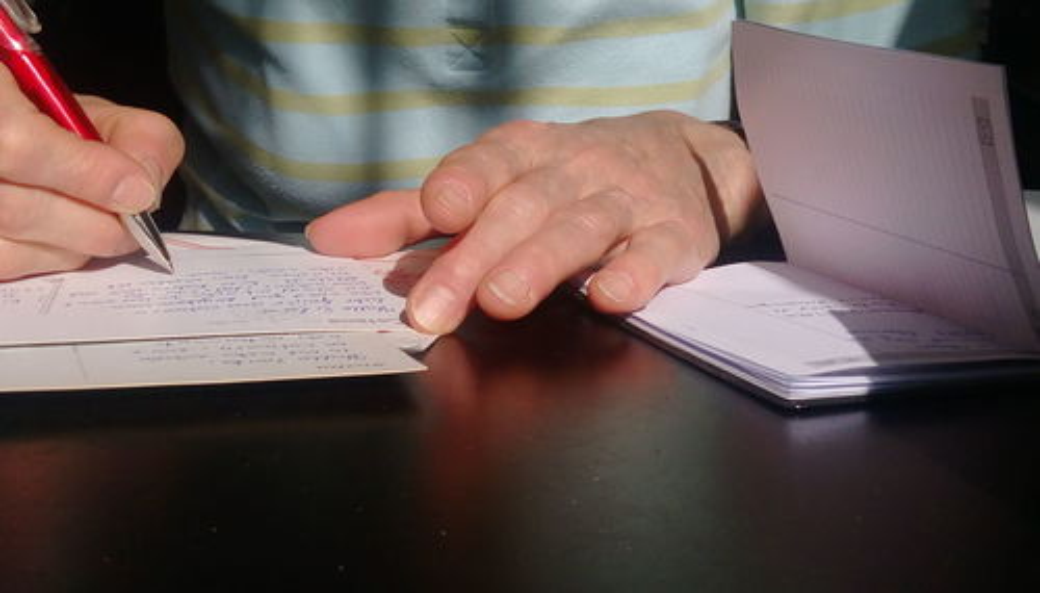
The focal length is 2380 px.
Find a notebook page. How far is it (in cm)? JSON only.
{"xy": [808, 321], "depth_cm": 69.7}
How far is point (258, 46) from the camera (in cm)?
94.2
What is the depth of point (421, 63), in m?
0.929
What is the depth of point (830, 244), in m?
0.738
